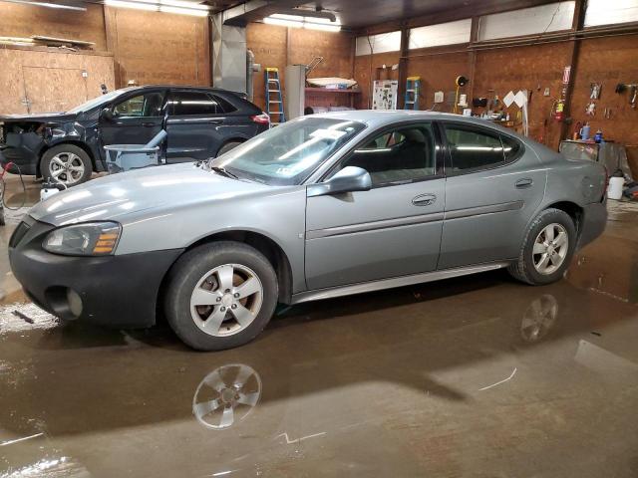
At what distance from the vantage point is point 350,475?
6.46 feet

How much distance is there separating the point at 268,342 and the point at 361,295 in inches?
39.5

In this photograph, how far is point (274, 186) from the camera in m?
3.00

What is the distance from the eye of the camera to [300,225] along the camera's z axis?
295 cm

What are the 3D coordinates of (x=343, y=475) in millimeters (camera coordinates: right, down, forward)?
(94, 911, 1969)

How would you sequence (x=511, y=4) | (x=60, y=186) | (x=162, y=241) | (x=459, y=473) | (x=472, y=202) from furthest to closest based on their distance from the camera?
1. (x=511, y=4)
2. (x=60, y=186)
3. (x=472, y=202)
4. (x=162, y=241)
5. (x=459, y=473)

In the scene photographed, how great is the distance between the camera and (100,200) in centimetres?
287

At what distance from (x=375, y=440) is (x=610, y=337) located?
1986 millimetres

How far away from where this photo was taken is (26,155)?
282 inches

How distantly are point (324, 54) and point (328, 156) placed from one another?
44.2 ft

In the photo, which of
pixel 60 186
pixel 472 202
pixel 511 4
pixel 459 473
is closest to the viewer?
pixel 459 473

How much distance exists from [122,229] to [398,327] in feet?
5.86

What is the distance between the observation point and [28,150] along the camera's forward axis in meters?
7.17

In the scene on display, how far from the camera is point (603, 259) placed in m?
5.02

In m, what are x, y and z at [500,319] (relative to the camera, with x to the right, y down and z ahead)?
(1.24, 0.55, 3.49)

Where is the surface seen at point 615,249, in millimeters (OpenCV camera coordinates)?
(3151, 111, 5438)

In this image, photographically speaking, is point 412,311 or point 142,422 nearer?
point 142,422

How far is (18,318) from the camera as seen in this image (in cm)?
330

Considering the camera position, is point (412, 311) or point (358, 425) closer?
point (358, 425)

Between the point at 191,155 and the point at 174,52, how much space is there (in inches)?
258

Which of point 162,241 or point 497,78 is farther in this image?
point 497,78

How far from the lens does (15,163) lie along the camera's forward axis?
23.5 feet

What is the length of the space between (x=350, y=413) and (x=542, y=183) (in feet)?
8.00
